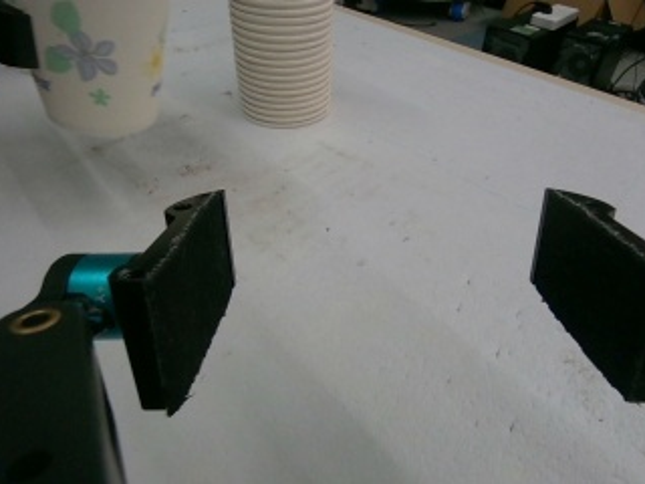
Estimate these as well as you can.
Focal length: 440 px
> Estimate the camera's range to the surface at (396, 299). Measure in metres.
0.211
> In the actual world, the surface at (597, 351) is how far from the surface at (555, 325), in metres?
0.128
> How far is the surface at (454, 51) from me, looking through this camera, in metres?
0.460
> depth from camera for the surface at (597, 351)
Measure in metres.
0.083
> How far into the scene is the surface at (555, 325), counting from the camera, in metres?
0.198
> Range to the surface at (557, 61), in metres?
1.582
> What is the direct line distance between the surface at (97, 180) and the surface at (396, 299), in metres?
0.201
